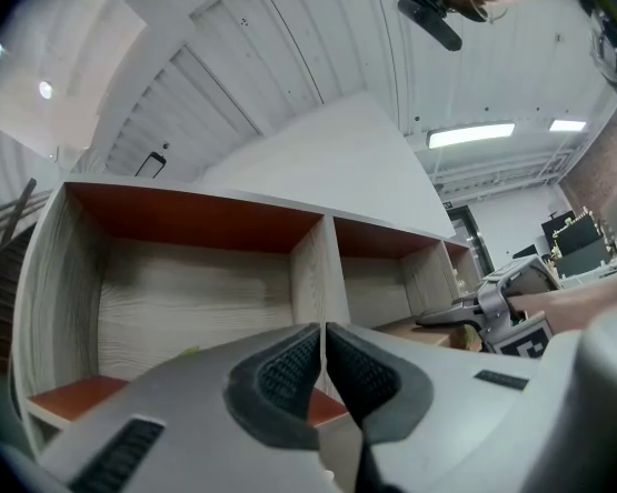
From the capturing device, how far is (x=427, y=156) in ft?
5.749

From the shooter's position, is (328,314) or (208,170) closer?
(328,314)

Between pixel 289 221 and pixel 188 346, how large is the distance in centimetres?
21.5

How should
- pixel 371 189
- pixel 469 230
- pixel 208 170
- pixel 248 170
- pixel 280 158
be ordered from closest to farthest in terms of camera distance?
pixel 371 189
pixel 280 158
pixel 248 170
pixel 208 170
pixel 469 230

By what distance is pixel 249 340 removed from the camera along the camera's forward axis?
0.084 m

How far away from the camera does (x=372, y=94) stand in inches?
47.05

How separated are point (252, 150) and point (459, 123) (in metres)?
2.486

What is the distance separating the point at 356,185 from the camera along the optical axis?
2.745ft

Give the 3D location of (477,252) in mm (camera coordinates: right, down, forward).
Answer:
(3312, 146, 2396)

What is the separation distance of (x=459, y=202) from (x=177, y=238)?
13.324 feet

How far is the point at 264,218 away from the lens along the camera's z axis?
18.6 cm

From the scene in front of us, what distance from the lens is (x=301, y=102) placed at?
1287mm

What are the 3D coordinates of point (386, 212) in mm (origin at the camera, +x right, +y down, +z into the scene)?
(358, -157, 717)

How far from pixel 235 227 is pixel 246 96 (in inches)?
59.44

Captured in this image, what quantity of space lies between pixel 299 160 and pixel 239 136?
3.344ft

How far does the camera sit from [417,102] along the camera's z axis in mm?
1195

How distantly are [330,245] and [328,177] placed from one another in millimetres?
870

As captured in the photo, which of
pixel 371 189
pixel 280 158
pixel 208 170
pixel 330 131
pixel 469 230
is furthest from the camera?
pixel 469 230

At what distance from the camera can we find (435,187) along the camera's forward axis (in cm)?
198.6

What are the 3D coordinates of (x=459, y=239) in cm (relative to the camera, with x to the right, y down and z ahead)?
(51.4, -2.2, 44.6)

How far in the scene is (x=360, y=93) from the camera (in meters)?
1.150

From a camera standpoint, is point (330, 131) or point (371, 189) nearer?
point (371, 189)

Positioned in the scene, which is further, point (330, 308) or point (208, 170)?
point (208, 170)
